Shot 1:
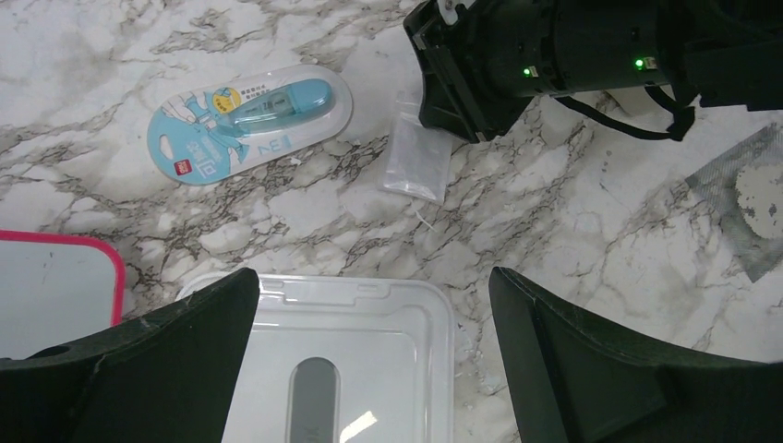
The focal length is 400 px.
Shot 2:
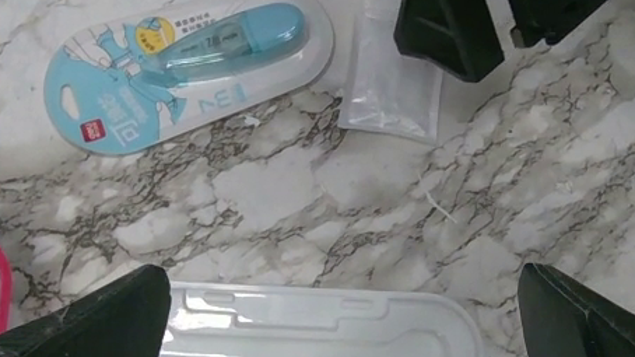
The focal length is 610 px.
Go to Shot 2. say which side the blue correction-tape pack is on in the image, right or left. left
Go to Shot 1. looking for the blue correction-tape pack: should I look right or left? left
